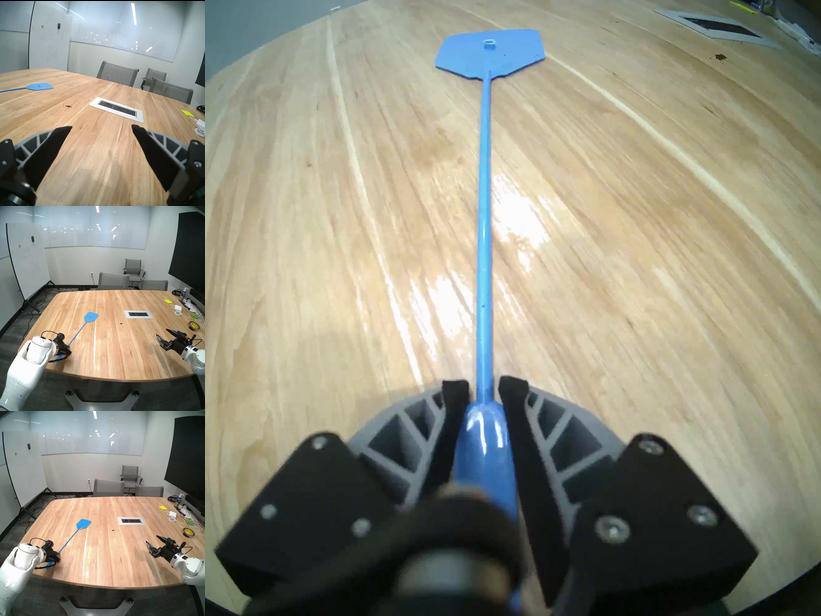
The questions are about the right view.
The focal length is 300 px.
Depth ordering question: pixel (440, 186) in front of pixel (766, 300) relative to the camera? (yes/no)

No

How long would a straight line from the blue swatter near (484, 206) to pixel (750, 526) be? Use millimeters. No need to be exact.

approx 187 millimetres

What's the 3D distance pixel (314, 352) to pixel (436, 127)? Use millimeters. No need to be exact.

Roughly 174 millimetres in a straight line.

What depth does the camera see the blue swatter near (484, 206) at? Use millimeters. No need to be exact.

Roughly 163 millimetres.

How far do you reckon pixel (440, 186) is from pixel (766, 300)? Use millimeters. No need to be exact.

Estimated: 184 millimetres.

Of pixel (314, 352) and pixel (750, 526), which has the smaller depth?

Pixel (750, 526) is nearer the lens.

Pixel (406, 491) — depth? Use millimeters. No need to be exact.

Close to 65 millimetres.

